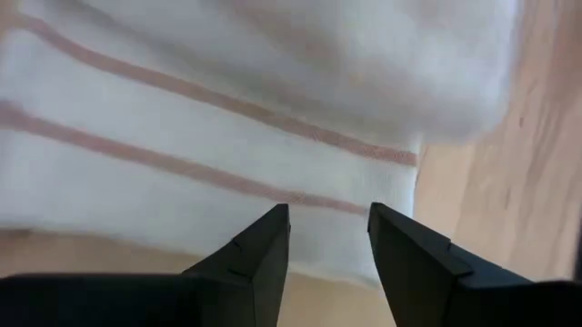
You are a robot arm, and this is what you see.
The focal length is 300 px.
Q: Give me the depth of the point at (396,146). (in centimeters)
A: 16.2cm.
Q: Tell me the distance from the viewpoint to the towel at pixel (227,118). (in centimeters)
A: 13.7cm.
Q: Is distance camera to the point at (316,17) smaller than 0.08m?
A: No.
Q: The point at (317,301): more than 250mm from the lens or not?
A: No.
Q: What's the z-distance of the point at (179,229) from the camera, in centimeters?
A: 12.6cm.
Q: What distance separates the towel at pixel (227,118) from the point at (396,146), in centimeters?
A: 9.1cm.
